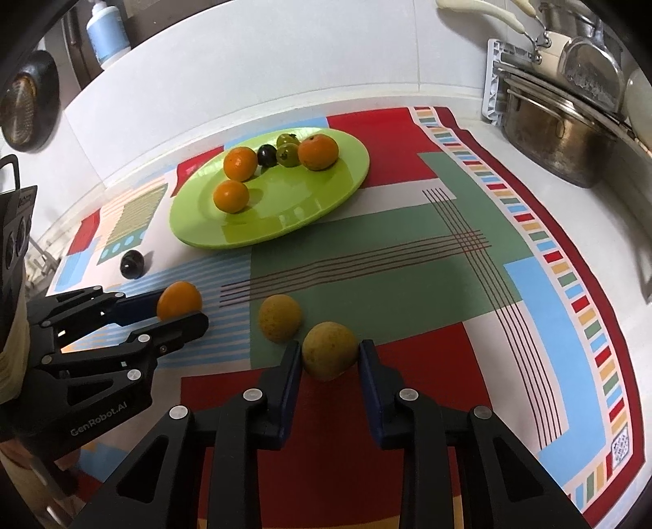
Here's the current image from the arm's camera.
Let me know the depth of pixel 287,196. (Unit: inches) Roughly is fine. 9
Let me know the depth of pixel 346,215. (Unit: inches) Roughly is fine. 8
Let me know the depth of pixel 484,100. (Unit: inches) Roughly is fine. 11
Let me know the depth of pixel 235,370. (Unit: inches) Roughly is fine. 6
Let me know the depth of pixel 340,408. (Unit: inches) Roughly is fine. 5
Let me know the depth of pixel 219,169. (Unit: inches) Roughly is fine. 11
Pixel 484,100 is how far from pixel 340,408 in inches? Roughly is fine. 19
